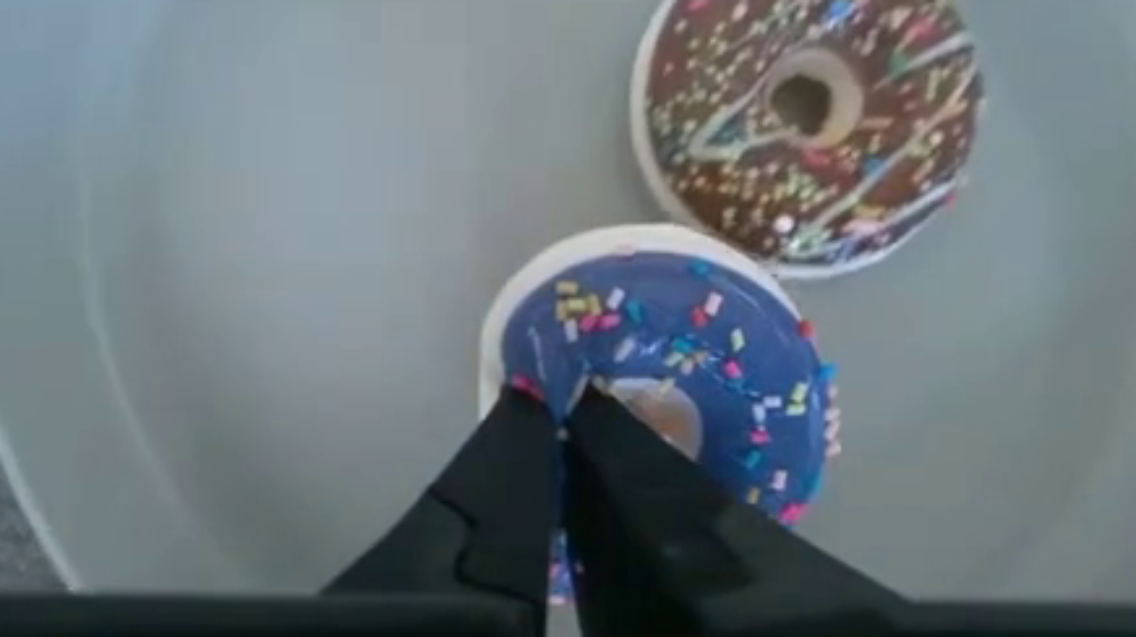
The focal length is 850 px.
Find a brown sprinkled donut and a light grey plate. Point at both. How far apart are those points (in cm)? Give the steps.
Brown sprinkled donut: at (805, 71), depth ~ 11.4 cm
Light grey plate: at (288, 121), depth ~ 13.4 cm
Difference in the image plane ~ 7.4 cm
Depth difference = 13.4 - 11.4 = 2.0 cm
Distance = sqrt(difference in the image plane**2 + depth difference**2) = sqrt(7.4**2 + 2.0**2) = 7.7 cm
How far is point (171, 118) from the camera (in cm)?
13.2
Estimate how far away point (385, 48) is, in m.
0.135
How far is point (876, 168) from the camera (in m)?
0.113
